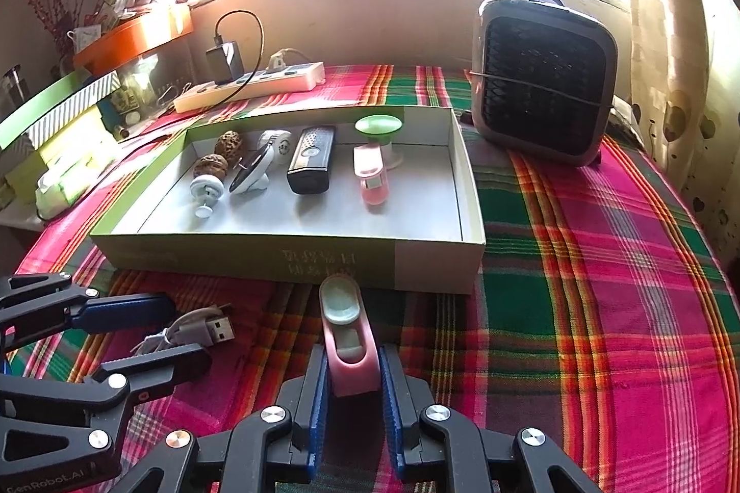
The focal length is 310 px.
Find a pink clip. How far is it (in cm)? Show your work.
Pixel: (349, 336)
Edges: (324, 337), (371, 330)
Apparent span = sqrt((371 - 324)^2 + (337 - 330)^2) = 48 px
True span: about 1.7 cm
Depth = focal length * true span / apparent span = 310 * 1.7 / 48 = 11.0 cm
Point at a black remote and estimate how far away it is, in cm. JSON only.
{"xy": [309, 171], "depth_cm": 18.6}
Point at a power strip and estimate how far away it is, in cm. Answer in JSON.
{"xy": [303, 76], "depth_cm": 35.5}
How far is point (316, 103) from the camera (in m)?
0.33
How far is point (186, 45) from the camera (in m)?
0.47
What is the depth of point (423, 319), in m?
0.14
